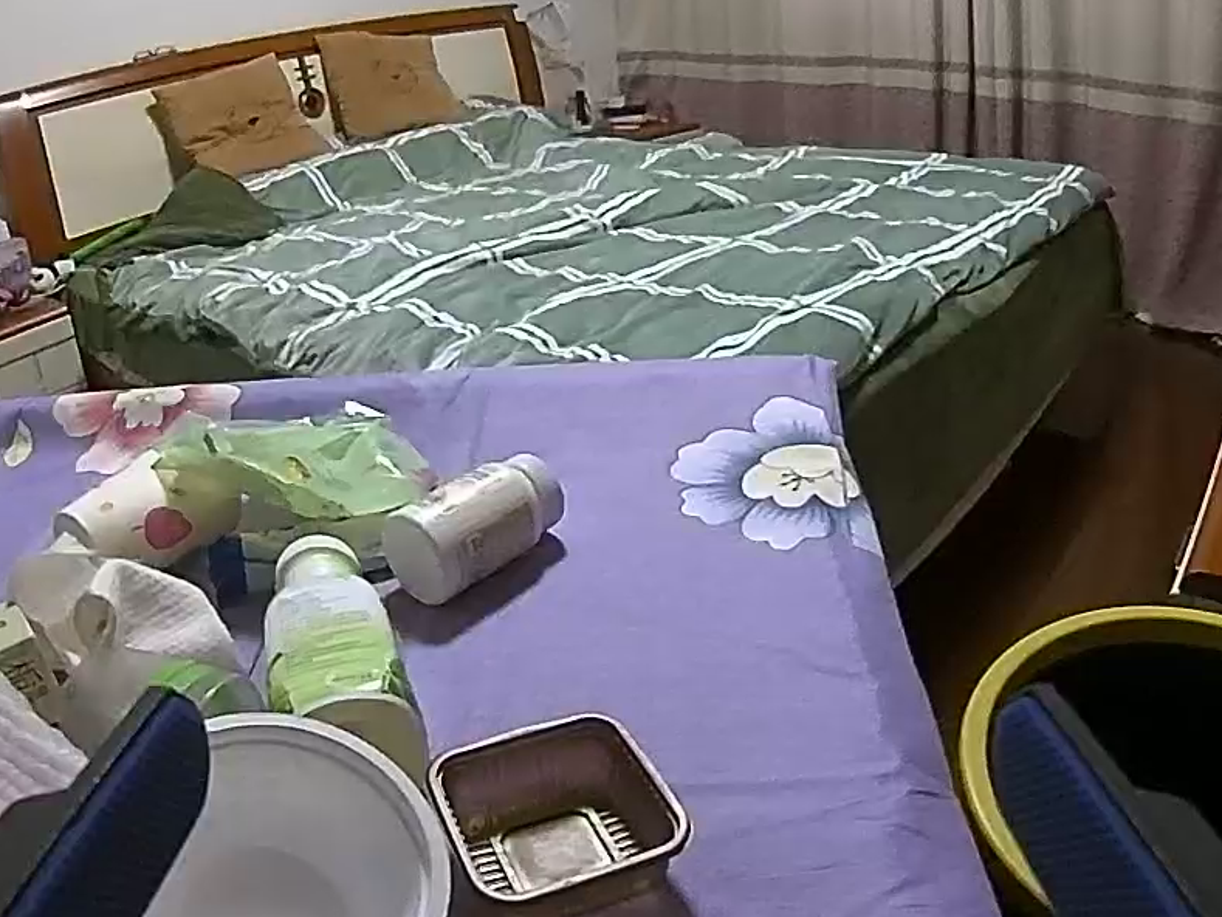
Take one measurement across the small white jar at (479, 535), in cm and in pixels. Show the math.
Physical size ≈ 4.8 cm
Opposite edges: (444, 480), (501, 570)
Apparent size = √((501 - 444)² + (570 - 480)²) = 107 px
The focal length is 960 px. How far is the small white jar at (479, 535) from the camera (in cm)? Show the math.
Distance = focal length × physical size / apparent size = 960 × 4.8 / 107 = 43.1 cm
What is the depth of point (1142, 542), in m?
1.694
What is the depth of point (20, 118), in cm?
201.5
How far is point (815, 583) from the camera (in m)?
0.412
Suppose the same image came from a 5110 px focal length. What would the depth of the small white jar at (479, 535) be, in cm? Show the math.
Distance = focal length × physical size / apparent size = 5110 × 4.8 / 107 = 229.2 cm
